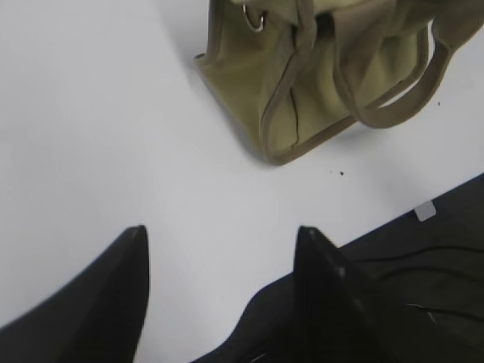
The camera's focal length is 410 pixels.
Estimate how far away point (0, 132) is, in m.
0.39
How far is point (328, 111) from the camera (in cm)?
33.4
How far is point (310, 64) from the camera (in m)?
0.29
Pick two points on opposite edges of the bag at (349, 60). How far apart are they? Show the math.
Physical span ≈ 20.8 cm
Edges: (197, 60), (449, 60)
Span in pixels = 449 − 197 = 252 px
